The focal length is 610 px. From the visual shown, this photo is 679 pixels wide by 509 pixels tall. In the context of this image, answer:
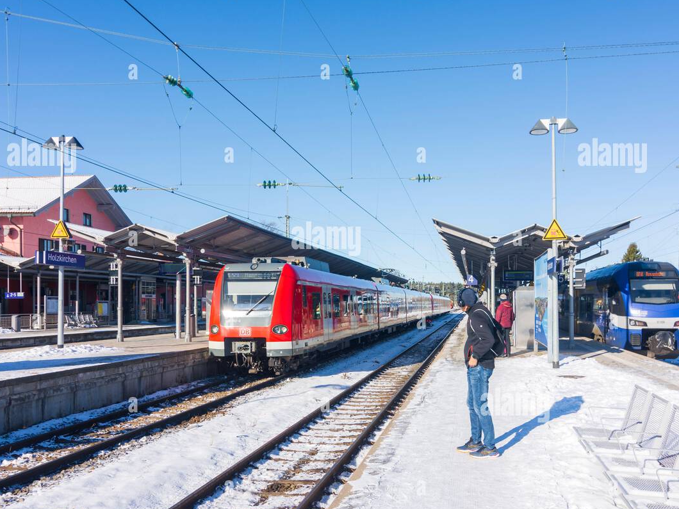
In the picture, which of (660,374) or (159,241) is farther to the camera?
(159,241)

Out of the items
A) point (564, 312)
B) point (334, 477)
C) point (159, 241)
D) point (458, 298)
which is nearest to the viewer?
point (334, 477)

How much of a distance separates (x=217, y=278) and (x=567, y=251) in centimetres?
1158

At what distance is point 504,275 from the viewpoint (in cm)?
2533

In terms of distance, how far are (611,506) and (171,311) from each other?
42.1 metres

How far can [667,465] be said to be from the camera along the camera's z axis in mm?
6128

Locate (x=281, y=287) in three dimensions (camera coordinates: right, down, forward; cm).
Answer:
(-138, 78, 1440)

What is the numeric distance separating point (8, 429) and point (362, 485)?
19.9 feet

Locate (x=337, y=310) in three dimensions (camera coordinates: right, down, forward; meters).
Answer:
(-0.06, 1.77, 19.19)

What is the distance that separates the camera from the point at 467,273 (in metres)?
40.6

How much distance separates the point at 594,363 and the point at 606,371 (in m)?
1.73

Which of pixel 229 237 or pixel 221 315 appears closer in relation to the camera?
pixel 221 315

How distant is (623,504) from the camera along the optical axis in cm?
530

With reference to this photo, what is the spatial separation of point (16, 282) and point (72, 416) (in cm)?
2604

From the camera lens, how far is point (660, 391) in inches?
437

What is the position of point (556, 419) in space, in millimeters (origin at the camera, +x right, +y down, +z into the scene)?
(3269, 2480, 9159)

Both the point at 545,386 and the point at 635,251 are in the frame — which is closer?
the point at 545,386

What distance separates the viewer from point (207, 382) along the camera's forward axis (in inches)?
590

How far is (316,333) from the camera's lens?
16.4m

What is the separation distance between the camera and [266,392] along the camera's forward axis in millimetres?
12916

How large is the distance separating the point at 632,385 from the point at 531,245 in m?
8.55

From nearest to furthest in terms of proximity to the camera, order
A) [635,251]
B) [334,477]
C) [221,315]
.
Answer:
[334,477] < [221,315] < [635,251]

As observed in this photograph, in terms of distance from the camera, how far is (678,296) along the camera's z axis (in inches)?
753
